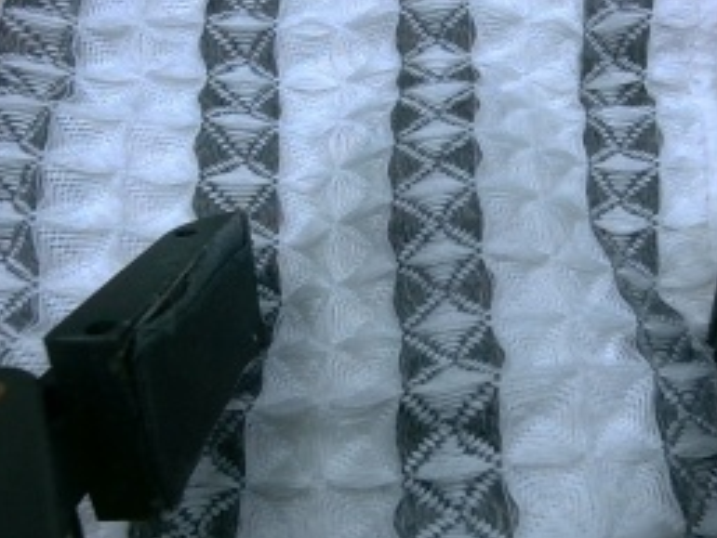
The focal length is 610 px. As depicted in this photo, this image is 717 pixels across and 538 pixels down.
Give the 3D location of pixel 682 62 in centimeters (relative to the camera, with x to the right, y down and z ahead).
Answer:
(6.8, -4.4, 11.9)

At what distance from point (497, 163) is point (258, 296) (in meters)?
0.052

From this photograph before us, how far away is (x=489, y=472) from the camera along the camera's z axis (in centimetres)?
9.2

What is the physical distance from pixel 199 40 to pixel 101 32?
0.77 inches

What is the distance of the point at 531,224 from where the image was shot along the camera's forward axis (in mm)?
110

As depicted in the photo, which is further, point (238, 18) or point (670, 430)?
point (238, 18)

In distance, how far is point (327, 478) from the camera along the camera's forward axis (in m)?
0.094

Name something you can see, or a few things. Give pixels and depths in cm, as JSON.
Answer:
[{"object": "cloth", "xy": [456, 143], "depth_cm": 11.8}]

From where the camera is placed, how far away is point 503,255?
0.108m

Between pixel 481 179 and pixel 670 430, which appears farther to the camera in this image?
pixel 481 179

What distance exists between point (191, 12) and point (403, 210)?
6.5 centimetres

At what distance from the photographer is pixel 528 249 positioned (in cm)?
10.8

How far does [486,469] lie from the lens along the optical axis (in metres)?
0.092

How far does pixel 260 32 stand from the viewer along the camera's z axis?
131mm

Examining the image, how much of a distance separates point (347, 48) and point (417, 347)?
68 mm

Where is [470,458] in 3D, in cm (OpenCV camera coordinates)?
(1.8, 3.0, 9.3)

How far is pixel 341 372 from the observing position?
0.332ft

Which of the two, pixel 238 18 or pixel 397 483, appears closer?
pixel 397 483
